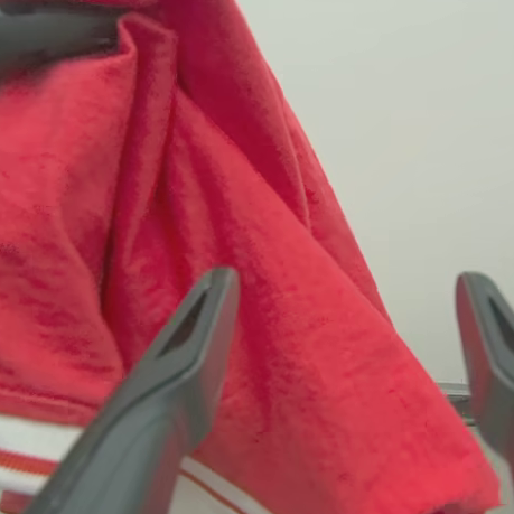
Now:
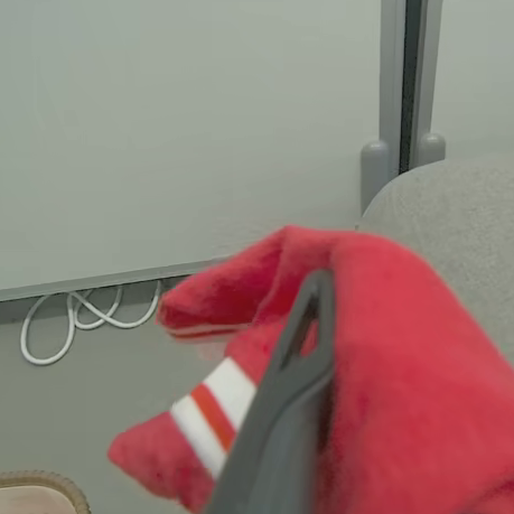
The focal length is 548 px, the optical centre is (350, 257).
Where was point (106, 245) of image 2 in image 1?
hidden
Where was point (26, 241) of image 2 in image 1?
hidden
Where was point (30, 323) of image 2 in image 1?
hidden
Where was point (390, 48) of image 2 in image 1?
out of view
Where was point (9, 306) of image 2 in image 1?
hidden
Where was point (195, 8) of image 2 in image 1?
[509, 148]
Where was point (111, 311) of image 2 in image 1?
hidden
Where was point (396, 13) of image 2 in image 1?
out of view
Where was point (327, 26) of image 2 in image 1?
out of view
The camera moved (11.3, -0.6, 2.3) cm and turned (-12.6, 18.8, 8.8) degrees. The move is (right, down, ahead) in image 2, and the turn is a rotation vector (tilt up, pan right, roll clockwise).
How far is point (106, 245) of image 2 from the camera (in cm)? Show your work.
In image 1: hidden, so can't triangulate
Depth by eye ≈ 74.9 cm
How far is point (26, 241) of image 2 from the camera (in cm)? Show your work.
In image 1: hidden, so can't triangulate
Depth by eye ≈ 71.9 cm
